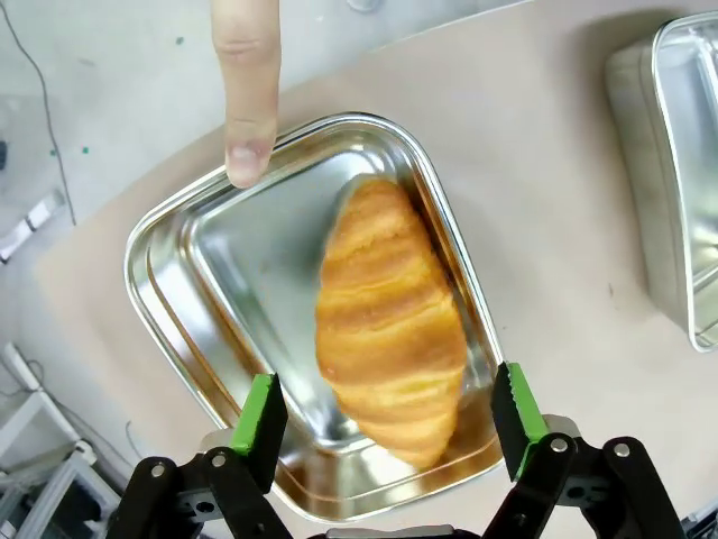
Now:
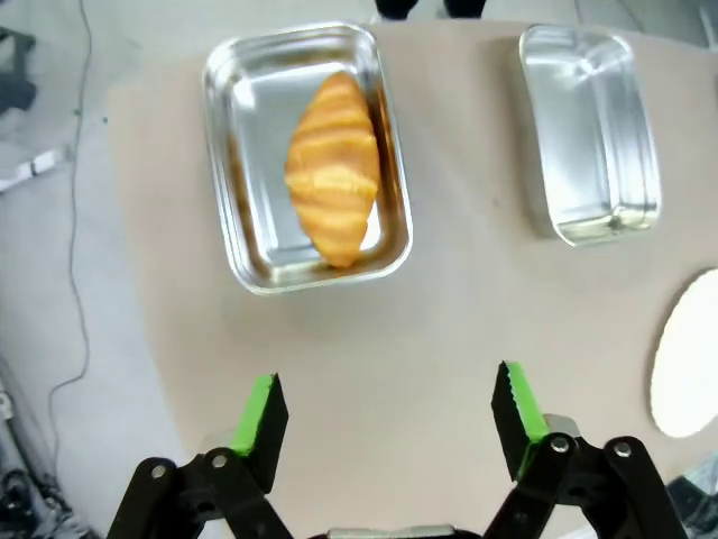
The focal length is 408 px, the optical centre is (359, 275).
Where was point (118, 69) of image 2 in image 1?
[79, 93]
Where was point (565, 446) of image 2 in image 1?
on the gripper
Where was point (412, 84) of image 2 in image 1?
[481, 144]
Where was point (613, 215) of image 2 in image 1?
out of view
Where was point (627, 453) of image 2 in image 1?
on the gripper
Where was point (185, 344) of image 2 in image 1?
hidden
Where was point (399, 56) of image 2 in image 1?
[450, 97]
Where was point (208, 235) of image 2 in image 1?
hidden
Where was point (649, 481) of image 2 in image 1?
on the gripper
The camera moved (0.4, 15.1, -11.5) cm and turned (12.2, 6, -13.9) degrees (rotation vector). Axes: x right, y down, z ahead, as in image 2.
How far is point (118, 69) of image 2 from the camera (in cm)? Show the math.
In image 1: (79, 93)
Lens distortion: too large to triangulate
Depth ≈ 109.2 cm
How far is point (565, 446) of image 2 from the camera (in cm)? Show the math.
In image 1: it moves with the camera, so can't triangulate
Depth ≈ 8.8 cm
